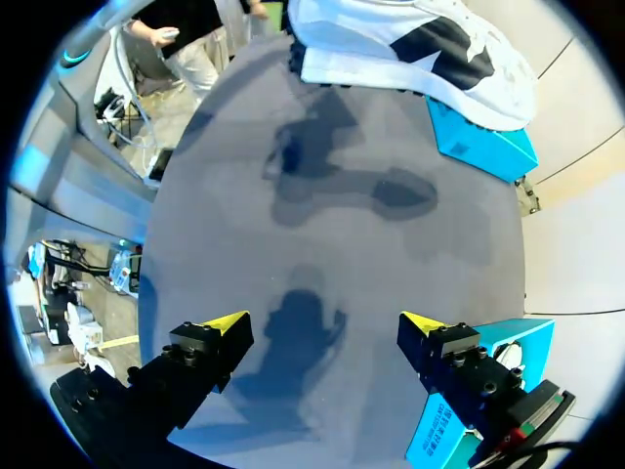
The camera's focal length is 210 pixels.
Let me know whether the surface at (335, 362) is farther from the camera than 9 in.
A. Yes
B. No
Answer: A.
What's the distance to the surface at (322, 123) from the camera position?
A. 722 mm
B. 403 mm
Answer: B.
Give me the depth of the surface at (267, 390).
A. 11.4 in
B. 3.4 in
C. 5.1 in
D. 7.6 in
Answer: A.
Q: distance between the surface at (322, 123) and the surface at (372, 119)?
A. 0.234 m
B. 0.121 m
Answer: B.
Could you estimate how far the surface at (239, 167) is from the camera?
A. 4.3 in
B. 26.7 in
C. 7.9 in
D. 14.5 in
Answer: D.
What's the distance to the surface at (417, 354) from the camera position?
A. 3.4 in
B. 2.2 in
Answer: A.
